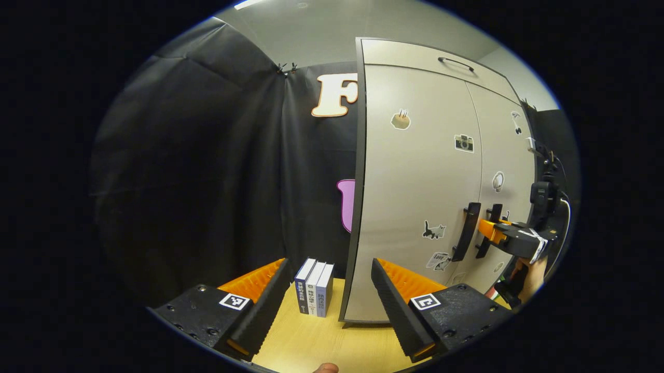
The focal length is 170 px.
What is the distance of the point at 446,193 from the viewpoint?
0.261 meters

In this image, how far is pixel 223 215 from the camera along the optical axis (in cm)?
45.0

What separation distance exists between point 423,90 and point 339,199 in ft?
2.006

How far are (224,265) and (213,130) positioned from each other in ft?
1.662

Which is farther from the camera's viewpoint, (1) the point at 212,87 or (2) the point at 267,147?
(2) the point at 267,147

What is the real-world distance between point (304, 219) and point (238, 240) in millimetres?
357

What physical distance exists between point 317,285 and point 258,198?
448mm

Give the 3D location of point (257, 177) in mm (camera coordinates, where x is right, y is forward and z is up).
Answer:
(-304, 633, 50)

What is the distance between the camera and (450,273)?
10.74 inches

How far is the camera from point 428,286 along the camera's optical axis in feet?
0.255

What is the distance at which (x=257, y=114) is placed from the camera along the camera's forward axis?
564 mm

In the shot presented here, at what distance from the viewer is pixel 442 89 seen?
232mm

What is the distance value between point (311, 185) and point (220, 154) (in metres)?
0.448

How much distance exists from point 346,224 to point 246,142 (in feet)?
1.825

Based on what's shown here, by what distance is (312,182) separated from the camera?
0.779m

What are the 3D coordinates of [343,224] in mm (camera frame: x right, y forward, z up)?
(52, 729, -184)

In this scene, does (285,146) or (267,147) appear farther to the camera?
(285,146)

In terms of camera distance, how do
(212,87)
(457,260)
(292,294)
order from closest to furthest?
(457,260)
(212,87)
(292,294)

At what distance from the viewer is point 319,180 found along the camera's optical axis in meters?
0.771

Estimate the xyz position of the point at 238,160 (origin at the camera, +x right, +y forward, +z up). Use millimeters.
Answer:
(-323, 508, 110)

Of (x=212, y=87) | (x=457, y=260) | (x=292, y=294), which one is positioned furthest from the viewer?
(x=292, y=294)

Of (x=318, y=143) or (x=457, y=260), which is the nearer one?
(x=457, y=260)

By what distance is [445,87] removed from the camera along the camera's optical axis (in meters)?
0.228
